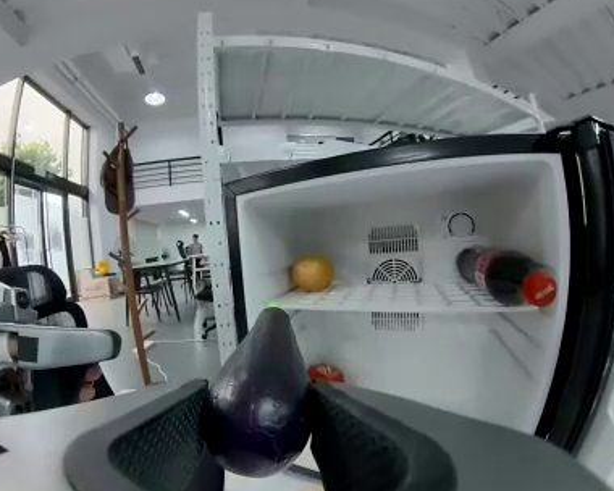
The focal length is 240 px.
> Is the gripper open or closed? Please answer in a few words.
Closed around an eggplant.
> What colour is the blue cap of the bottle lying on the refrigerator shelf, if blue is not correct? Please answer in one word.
Red
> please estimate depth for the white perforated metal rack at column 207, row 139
By my estimate, the white perforated metal rack at column 207, row 139 is 0.638 meters from the camera.
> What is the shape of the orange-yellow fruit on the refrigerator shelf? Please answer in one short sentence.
The fruit is round.
